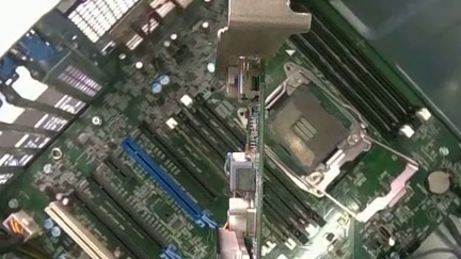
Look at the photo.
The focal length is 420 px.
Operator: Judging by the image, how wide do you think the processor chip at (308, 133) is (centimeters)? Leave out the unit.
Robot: 5.8
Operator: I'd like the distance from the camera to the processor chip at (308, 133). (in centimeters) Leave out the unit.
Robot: 35.9
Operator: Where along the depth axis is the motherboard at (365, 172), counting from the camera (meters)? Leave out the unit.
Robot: 0.360
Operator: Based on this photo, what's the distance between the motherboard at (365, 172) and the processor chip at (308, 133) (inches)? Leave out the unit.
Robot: 2.3
